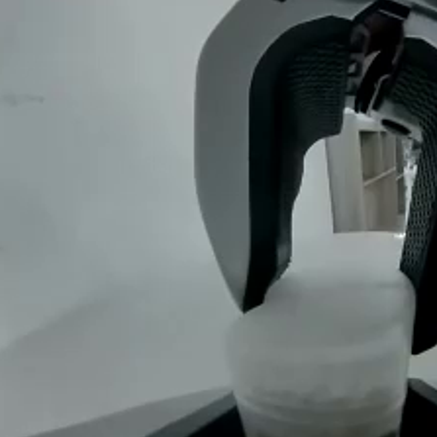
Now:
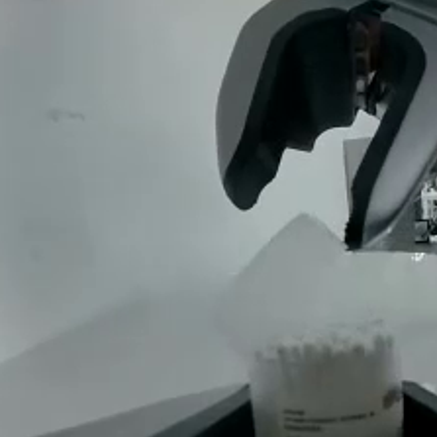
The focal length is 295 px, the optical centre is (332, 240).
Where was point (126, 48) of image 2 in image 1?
[87, 27]
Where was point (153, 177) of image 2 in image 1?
[120, 164]
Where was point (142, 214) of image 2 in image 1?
[109, 204]
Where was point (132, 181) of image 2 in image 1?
[97, 169]
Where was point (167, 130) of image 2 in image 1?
[133, 113]
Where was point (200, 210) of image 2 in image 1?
[172, 196]
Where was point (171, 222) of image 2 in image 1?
[141, 210]
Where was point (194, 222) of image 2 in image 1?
[167, 209]
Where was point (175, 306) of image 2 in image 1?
[149, 299]
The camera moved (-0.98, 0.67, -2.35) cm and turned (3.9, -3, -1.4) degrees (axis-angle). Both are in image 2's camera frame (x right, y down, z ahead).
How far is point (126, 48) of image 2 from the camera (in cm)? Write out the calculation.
Match in image 1: (87, 27)
Lens distortion: too large to triangulate
Depth by eye ~ 39.8 cm
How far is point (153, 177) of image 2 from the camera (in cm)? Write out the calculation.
Match in image 1: (120, 164)
Lens distortion: too large to triangulate
Depth by eye ~ 48.0 cm
